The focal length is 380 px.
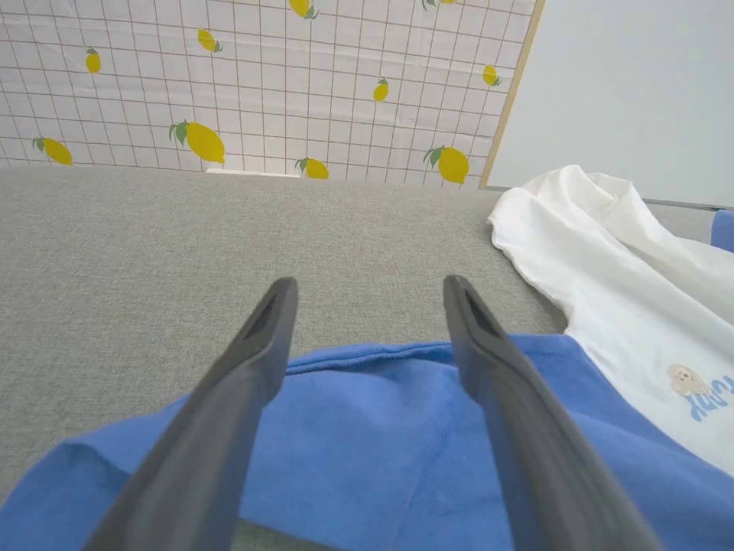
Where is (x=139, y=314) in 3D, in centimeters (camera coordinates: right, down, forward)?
(-12.9, 2.2, 20.6)

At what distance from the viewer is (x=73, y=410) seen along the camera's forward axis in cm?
16.1

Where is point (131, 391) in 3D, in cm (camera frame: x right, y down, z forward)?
(-11.1, 5.5, 17.2)

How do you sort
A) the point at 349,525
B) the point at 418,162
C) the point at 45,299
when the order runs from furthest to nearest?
the point at 418,162 → the point at 45,299 → the point at 349,525

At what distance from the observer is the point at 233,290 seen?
0.754ft

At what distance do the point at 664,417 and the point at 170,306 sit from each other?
282 millimetres

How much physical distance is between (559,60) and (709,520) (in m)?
1.098

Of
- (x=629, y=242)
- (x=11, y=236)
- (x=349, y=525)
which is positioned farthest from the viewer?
(x=629, y=242)

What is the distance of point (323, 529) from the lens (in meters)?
0.125

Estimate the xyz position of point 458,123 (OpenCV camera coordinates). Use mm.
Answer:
(212, -354, 856)

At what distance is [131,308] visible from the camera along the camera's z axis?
0.209 metres

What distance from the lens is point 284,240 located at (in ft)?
0.922

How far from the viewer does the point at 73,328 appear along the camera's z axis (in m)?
0.193

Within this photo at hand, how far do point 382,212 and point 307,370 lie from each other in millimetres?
201

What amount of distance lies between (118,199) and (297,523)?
11.89 inches

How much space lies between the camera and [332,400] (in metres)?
0.159

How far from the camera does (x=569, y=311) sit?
0.247 meters

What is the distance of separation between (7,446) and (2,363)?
48mm

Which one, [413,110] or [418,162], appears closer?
[413,110]

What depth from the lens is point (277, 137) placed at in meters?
0.833

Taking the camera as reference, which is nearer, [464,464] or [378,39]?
[464,464]

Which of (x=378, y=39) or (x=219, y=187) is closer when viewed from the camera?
(x=219, y=187)

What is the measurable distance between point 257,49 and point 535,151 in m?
0.819
